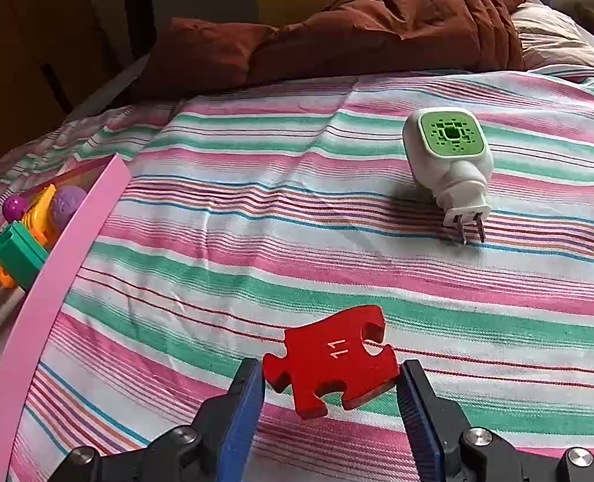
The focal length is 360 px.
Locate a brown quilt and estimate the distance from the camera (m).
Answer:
(390, 20), 0.342 m

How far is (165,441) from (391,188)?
0.20 metres

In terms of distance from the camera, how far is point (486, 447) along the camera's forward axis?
6.3 centimetres

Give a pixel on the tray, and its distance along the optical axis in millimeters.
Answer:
(55, 297), 204 millimeters

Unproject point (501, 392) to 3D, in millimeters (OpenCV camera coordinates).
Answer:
(85, 62, 121)

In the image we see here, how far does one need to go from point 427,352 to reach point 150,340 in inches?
5.62

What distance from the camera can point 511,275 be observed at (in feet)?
0.52

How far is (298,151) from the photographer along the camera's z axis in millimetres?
274

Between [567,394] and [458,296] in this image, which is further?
[458,296]

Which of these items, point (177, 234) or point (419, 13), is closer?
point (177, 234)

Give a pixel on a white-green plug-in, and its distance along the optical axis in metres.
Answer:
(448, 159), 0.180 metres

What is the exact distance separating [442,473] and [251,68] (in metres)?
0.41

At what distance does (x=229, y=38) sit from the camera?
376 millimetres

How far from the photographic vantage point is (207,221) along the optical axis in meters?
0.24

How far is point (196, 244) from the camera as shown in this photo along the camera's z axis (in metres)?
0.22

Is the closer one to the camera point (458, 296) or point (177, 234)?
point (458, 296)

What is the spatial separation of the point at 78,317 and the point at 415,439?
21.4 cm

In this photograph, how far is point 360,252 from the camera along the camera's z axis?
0.633 ft

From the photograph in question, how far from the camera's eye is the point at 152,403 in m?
0.15

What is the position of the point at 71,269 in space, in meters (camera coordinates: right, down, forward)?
(-0.167, 0.017, 0.224)
